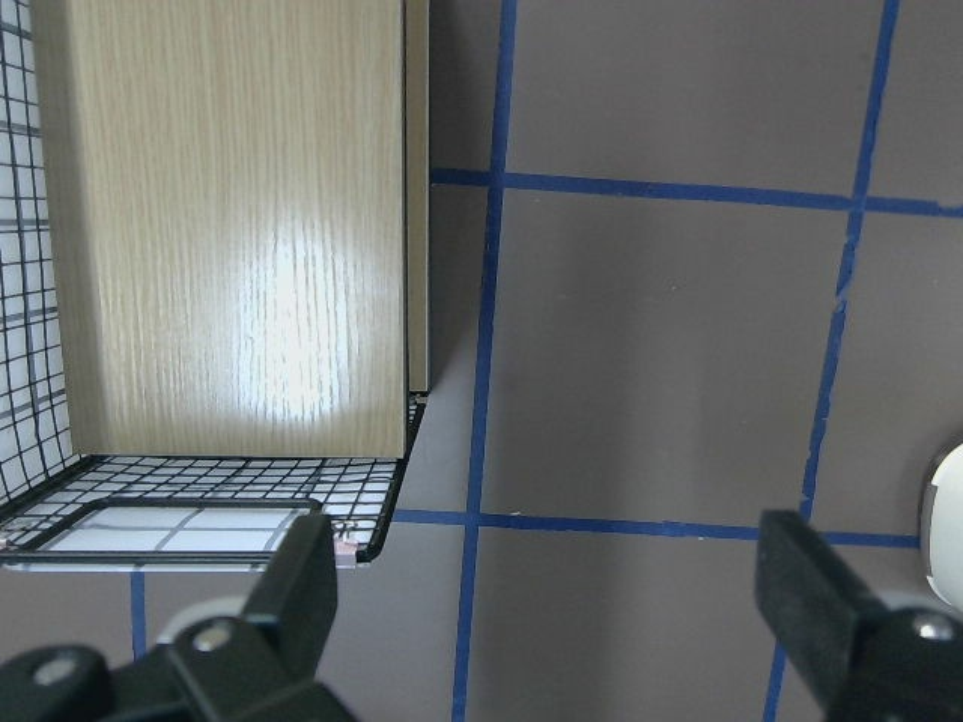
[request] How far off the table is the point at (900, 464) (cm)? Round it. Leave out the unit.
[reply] 0
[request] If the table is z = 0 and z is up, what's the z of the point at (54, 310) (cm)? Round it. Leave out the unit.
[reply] 7
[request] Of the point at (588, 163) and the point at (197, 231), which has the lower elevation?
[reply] point at (588, 163)
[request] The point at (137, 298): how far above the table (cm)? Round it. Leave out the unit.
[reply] 9
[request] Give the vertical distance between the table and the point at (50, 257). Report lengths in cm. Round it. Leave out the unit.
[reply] 7
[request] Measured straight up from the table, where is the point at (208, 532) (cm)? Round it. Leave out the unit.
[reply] 16
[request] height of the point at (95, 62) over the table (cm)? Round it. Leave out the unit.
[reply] 9
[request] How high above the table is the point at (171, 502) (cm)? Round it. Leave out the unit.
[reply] 13
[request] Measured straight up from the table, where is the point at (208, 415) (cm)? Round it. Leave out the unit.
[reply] 9
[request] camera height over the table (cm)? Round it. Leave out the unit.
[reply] 48
